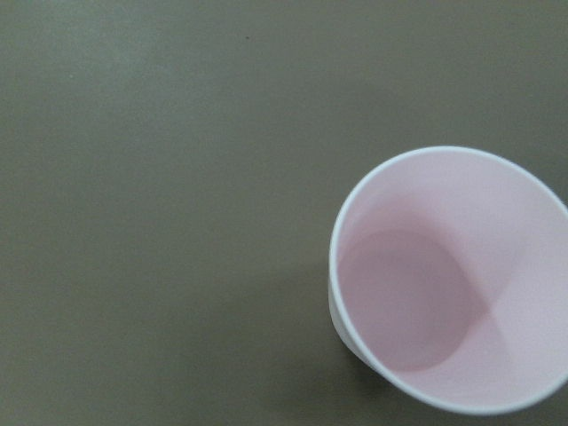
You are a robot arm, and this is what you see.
<question>Which of the point at [260, 107] and the point at [348, 355] is at the front, depth-wise?</question>
<answer>Should be the point at [348, 355].</answer>
<question>From this vantage point, how far off is the point at [224, 167], in centimeters?</question>
<answer>Close to 21.7 cm.</answer>
<question>What's the camera depth reading for the point at [298, 122], in centimeters?</question>
<answer>22.7 cm from the camera.</answer>
